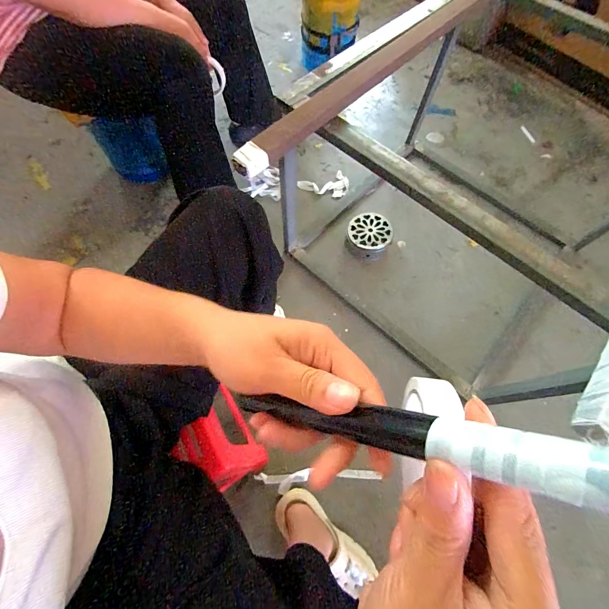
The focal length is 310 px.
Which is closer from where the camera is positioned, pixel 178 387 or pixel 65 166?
pixel 178 387

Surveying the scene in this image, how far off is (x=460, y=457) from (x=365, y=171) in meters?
1.069

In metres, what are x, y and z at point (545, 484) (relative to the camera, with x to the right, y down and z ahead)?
(0.080, 0.059, 0.102)

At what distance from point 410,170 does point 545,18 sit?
1.274m

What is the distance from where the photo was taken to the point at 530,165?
1.116m

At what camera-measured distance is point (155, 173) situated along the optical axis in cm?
98.5

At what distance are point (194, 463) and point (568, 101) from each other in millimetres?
1755

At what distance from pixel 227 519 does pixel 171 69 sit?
0.881 metres

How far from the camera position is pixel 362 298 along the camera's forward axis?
0.886 m

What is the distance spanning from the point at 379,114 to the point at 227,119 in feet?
1.903

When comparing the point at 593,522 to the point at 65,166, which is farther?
the point at 65,166

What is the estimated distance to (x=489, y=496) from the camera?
0.125 metres

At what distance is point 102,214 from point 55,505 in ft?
3.306

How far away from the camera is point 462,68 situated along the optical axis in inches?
48.89

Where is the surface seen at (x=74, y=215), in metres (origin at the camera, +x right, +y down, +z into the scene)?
(-0.723, -0.285, 0.986)

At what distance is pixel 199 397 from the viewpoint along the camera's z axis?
1.753 ft

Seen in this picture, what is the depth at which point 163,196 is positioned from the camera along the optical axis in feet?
3.282

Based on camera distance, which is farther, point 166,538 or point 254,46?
point 254,46

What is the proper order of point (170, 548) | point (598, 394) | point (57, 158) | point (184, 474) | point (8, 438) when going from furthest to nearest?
point (57, 158)
point (184, 474)
point (170, 548)
point (598, 394)
point (8, 438)

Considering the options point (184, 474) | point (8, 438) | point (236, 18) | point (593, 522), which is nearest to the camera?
point (8, 438)

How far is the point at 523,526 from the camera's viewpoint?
0.384 ft

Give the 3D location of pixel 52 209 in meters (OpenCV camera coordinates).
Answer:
(-0.791, -0.304, 0.987)

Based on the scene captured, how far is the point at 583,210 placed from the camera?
1006 millimetres
